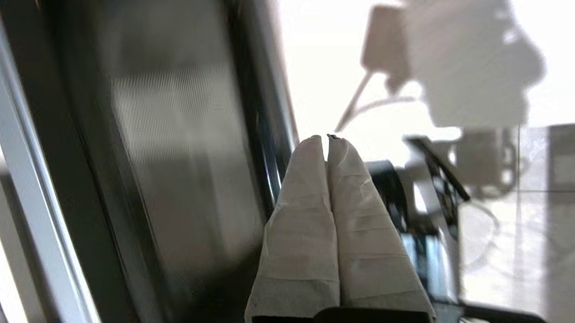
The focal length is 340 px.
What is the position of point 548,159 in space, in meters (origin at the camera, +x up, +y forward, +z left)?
(0.006, 0.943, -0.750)

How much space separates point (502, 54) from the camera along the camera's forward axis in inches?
11.49

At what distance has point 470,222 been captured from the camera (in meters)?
1.089

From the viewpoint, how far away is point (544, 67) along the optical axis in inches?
11.13

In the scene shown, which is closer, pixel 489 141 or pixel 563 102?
pixel 563 102

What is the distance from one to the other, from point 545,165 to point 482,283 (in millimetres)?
453

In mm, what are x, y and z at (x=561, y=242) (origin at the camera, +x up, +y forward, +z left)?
(-245, 986, -826)

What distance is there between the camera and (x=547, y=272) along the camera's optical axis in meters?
1.025

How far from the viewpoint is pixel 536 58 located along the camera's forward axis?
11.15 inches

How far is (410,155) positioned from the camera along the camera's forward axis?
0.918m

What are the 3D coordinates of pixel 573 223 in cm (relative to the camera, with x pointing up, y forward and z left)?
(-18.1, 95.8, -83.8)

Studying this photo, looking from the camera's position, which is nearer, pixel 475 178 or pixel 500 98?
pixel 500 98

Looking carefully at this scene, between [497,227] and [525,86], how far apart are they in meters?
0.935

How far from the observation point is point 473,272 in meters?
1.130

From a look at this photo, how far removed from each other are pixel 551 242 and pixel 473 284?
283 mm

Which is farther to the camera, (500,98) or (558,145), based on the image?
(558,145)

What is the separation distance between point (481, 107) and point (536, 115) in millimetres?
45

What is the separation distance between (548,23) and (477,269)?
106.7 centimetres

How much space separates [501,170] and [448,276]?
37.0 centimetres

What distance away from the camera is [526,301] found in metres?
1.078

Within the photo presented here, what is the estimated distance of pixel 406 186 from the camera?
94.4cm
